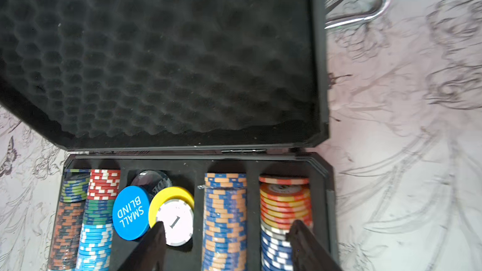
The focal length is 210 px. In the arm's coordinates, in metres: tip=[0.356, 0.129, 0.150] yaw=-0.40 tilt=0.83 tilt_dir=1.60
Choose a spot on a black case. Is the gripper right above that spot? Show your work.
Black case: pixel (227, 145)
Where the gripper would land: (267, 211)
Offset right in the image ≈ -0.036 m
Offset up in the image ≈ 0.049 m
Image right, in the arm's axes = (cos(yaw), sin(yaw)) = (cos(-0.40), sin(-0.40)) = (0.921, -0.389)
Image up, in the arm's axes = (-sin(yaw), cos(yaw)) = (0.389, 0.921)
Move = offset right × image right + offset up × image up = -0.036 × (0.921, -0.389) + 0.049 × (0.389, 0.921) = (-0.014, 0.059) m
New position = tip + move = (0.356, 0.129) + (-0.014, 0.059) = (0.342, 0.188) m
Distance to move = √((-0.014)² + 0.059²) = 0.061 m
Lined up (within 0.02 m)? 0.061 ≥ 0.02, so no
